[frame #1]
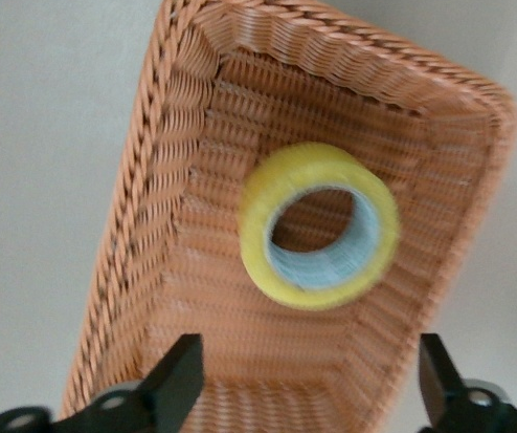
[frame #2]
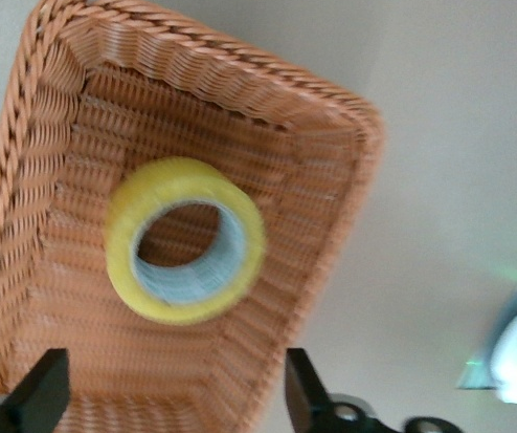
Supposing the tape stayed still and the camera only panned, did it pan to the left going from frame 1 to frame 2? no
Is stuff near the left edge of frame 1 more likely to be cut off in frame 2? yes
